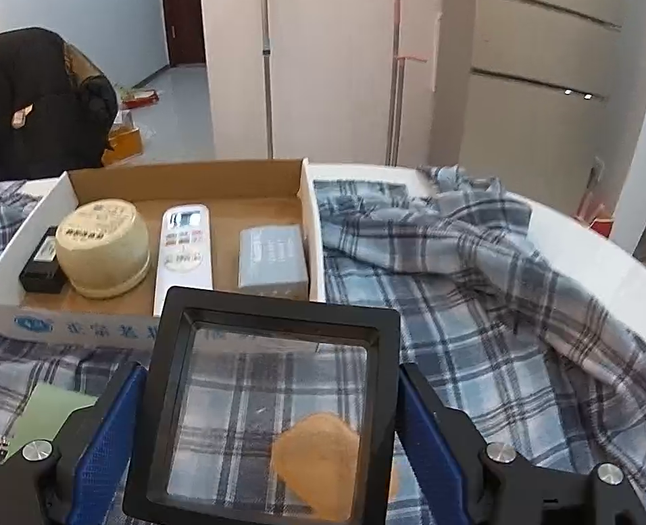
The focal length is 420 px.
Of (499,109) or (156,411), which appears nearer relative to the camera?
(156,411)

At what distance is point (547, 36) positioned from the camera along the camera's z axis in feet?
3.13

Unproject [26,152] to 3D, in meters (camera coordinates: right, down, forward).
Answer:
(-1.039, -0.398, 1.161)

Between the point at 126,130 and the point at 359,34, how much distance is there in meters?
1.37

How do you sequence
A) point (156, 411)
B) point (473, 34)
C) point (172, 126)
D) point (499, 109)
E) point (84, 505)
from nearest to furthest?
point (84, 505) → point (156, 411) → point (473, 34) → point (499, 109) → point (172, 126)

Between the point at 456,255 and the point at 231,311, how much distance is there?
0.21m

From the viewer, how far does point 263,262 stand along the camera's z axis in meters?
0.29

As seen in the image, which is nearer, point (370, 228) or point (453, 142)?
point (370, 228)

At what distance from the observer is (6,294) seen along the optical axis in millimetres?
242

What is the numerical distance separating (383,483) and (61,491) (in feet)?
0.24

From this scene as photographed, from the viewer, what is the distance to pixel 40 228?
29.4cm

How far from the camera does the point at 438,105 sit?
1.49 metres

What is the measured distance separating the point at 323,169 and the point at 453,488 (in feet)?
1.35

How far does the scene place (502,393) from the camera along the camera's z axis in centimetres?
23.2

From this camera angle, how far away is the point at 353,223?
34.9cm

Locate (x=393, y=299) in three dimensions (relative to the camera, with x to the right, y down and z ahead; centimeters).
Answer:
(5.1, 2.7, 29.7)

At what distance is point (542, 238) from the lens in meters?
0.37
